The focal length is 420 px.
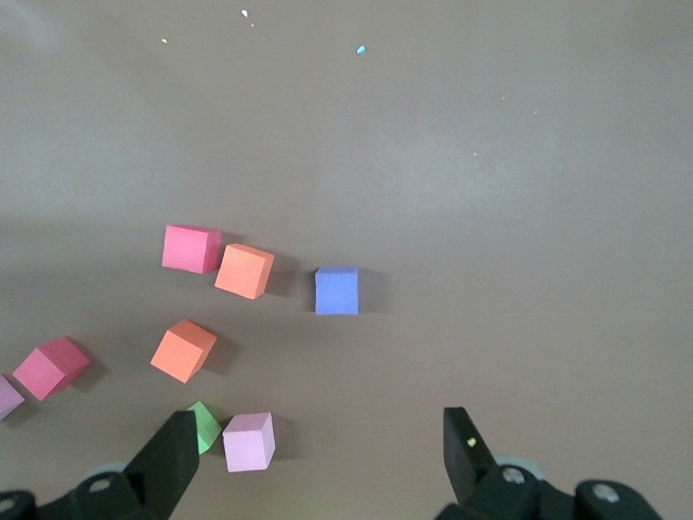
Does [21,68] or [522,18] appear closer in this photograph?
[522,18]

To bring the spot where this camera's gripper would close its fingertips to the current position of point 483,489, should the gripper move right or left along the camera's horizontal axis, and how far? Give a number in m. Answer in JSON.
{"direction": "right", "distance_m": 0.044}

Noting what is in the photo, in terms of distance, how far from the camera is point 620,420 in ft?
2.08

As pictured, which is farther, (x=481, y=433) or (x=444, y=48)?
(x=481, y=433)

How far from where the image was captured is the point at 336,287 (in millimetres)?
578

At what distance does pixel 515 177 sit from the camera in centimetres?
60.3

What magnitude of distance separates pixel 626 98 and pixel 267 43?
513mm

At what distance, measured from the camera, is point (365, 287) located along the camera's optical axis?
0.64 meters

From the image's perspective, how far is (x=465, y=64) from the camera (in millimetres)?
589

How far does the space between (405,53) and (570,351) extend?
501mm

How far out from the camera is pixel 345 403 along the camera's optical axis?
660 mm

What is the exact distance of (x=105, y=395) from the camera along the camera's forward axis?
67.7 centimetres

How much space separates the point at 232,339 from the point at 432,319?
1.028 feet

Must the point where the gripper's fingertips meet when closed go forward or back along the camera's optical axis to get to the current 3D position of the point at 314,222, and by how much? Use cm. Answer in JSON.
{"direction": "forward", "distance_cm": 46.7}

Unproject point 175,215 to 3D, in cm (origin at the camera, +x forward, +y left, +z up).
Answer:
(64.1, 26.5, 7.2)

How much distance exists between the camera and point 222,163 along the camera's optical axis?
62.7 centimetres

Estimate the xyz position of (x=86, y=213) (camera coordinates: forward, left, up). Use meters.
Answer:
(0.646, 0.409, 0.074)

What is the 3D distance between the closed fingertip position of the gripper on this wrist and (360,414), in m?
0.53

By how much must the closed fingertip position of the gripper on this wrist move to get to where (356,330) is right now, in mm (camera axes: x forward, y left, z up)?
(482, -23, -47)

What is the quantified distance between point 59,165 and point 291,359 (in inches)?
18.45

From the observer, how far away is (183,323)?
633mm

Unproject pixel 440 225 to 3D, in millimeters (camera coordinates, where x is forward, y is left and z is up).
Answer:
(619, -134, 53)

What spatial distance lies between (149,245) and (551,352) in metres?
0.64

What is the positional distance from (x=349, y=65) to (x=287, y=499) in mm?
686
